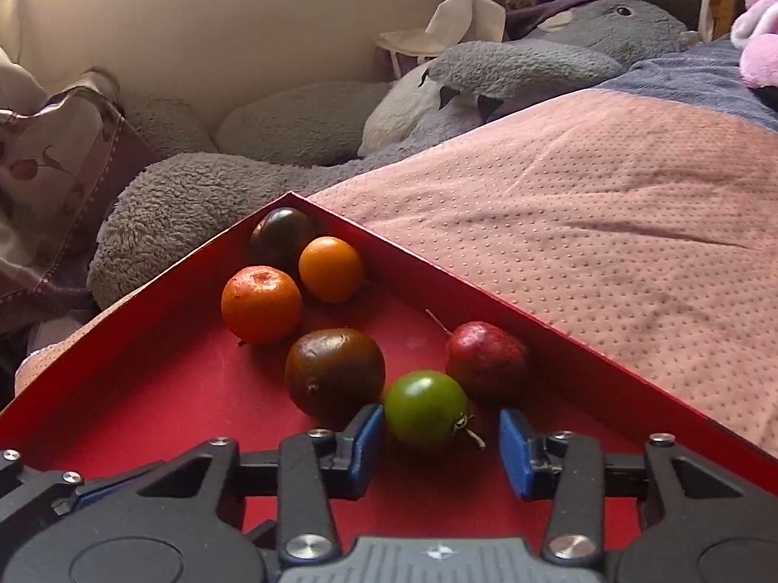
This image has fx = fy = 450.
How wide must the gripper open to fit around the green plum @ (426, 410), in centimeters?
It's about 3.0 centimeters across.

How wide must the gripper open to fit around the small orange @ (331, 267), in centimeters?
It's about 3.4 centimeters across.

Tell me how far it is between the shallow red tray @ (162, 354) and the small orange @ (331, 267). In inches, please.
Just about 4.2 inches.

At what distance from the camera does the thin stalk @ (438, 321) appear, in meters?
About 0.210 meters.

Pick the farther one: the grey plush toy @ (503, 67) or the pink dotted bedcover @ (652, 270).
The grey plush toy is farther.

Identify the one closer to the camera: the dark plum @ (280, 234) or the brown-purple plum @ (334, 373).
The nearer one is the brown-purple plum.

